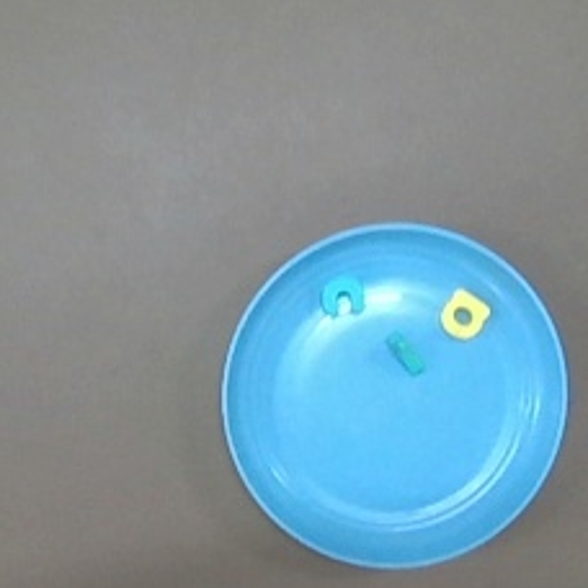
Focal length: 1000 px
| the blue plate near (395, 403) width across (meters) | 0.196 |
